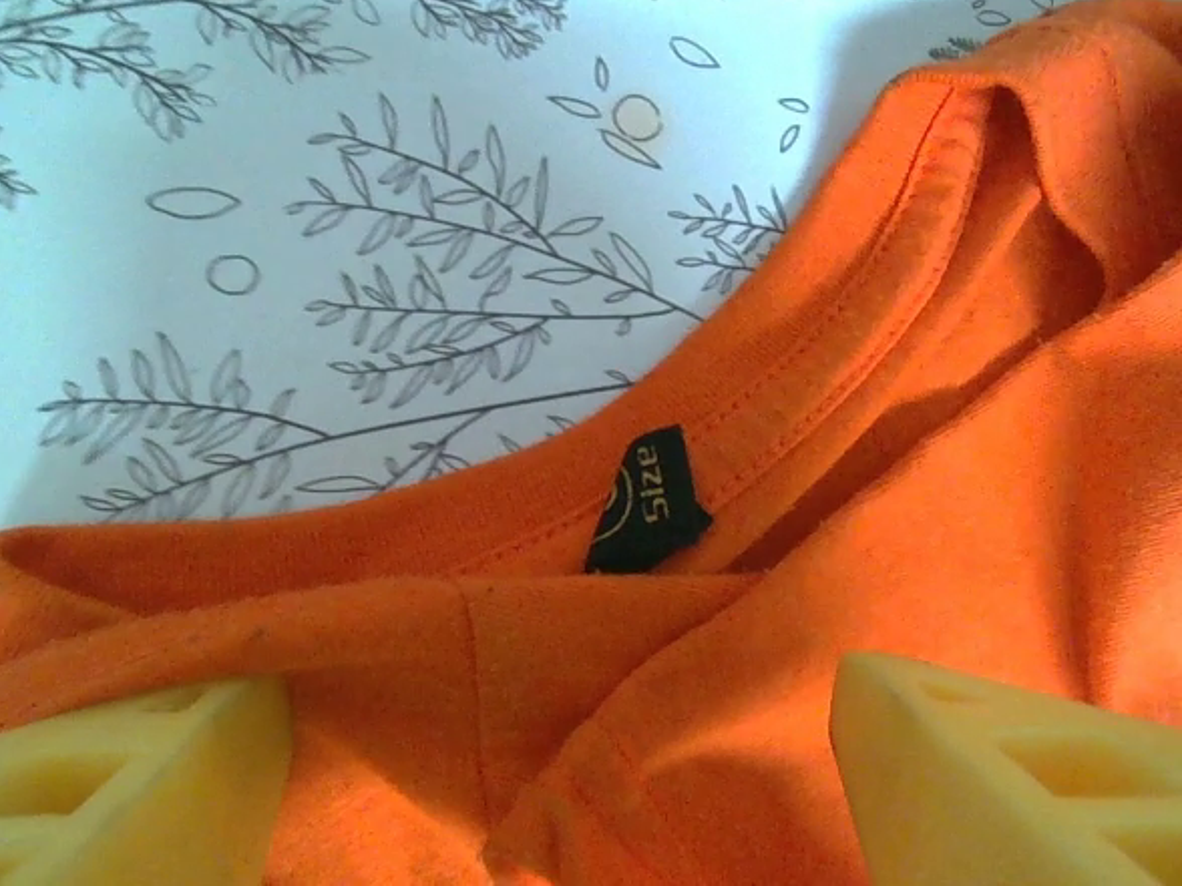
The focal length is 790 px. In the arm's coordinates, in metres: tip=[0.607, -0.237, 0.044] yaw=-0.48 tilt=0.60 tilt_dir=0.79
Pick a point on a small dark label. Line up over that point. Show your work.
Small dark label: pixel (652, 519)
Going straight down, the gripper lands at: (560, 691)
Error right in the image ≈ 0.014 m
Error up in the image ≈ 0.020 m
Image right, in the arm's axes = (cos(yaw), sin(yaw)) = (cos(-0.48), sin(-0.48)) = (0.887, -0.462)
Image up, in the arm's axes = (-sin(yaw), cos(yaw)) = (0.462, 0.887)
Move = error right × image right + error up × image up = 0.014 × (0.887, -0.462) + 0.020 × (0.462, 0.887) = (0.022, 0.011) m
New position = tip + move = (0.607, -0.237) + (0.022, 0.011) = (0.629, -0.226) m
Distance to move = √(0.022² + 0.011²) = 0.025 m
Lined up already (within 0.02 m)? 0.025 ≥ 0.02, so no
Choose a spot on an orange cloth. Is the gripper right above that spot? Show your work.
Orange cloth: pixel (929, 404)
Going straight down, the gripper lands at: (560, 691)
Error right in the image ≈ 0.058 m
Error up in the image ≈ 0.036 m
Image right, in the arm's axes = (cos(yaw), sin(yaw)) = (cos(-0.48), sin(-0.48)) = (0.887, -0.462)
Image up, in the arm's axes = (-sin(yaw), cos(yaw)) = (0.462, 0.887)
Move = error right × image right + error up × image up = 0.058 × (0.887, -0.462) + 0.036 × (0.462, 0.887) = (0.068, 0.005) m
New position = tip + move = (0.607, -0.237) + (0.068, 0.005) = (0.675, -0.232) m
Distance to move = √(0.068² + 0.005²) = 0.068 m
Lined up (within 0.02 m)? 0.068 ≥ 0.02, so no
